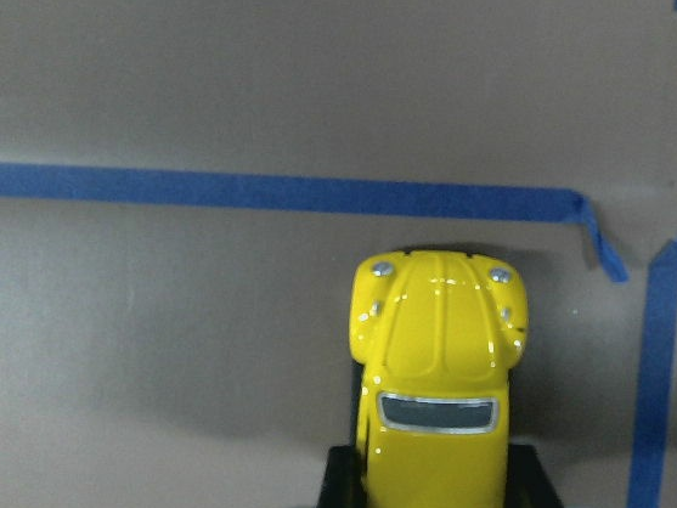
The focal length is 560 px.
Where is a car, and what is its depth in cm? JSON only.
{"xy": [438, 367], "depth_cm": 14.0}
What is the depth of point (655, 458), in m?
0.176
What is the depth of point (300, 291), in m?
0.173
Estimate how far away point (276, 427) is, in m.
0.178
